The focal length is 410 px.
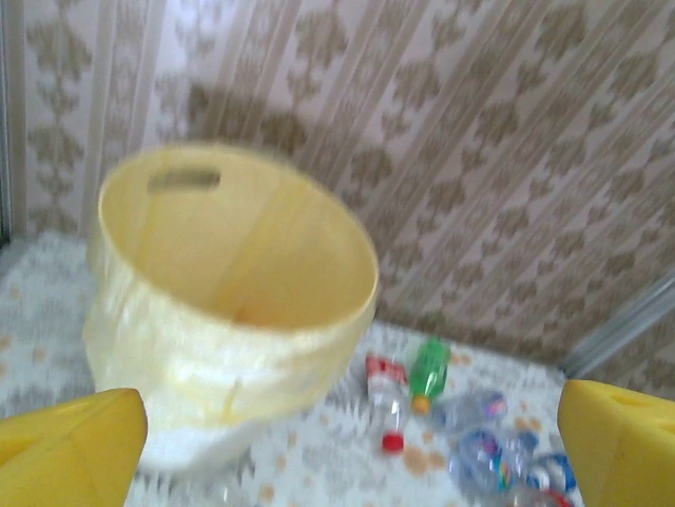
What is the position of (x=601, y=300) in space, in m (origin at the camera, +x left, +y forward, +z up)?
(-0.565, 0.883, -0.100)

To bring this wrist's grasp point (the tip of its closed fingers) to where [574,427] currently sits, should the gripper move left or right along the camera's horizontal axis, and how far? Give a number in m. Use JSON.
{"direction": "right", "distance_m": 0.049}

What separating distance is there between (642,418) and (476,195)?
646 millimetres

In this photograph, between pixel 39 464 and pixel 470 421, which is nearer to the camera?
pixel 39 464

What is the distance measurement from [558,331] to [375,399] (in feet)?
1.743

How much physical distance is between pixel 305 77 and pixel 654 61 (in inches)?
18.99

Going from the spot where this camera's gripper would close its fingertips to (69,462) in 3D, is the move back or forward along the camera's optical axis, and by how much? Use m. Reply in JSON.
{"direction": "back", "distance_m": 0.024}

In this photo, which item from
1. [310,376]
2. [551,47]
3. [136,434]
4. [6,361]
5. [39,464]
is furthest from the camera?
[551,47]

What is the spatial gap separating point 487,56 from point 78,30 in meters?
0.507

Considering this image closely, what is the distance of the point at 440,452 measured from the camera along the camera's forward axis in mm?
655

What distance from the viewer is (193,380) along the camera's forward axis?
0.304 meters

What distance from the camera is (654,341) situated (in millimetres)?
866

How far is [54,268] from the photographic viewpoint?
60.4 centimetres

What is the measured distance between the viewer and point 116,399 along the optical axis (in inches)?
3.31

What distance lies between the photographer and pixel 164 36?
490mm

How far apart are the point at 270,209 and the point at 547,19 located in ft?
1.400

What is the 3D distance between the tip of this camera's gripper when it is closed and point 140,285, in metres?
0.229

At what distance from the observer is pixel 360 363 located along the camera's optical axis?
0.725 meters

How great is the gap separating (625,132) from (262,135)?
0.556 metres

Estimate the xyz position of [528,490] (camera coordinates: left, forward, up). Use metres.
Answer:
(-0.296, 0.641, -0.372)

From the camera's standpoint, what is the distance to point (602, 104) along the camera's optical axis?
0.596 m

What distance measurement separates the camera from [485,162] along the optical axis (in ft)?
2.106

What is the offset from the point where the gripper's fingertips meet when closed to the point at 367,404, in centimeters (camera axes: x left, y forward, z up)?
(-4.1, 57.3, -20.9)

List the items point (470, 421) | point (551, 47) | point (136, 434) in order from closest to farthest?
point (136, 434), point (551, 47), point (470, 421)

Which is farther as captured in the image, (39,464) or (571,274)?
(571,274)

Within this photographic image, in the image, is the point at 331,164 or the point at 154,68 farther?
the point at 331,164

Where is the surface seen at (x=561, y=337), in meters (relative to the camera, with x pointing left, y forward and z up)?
(-0.518, 0.959, -0.195)
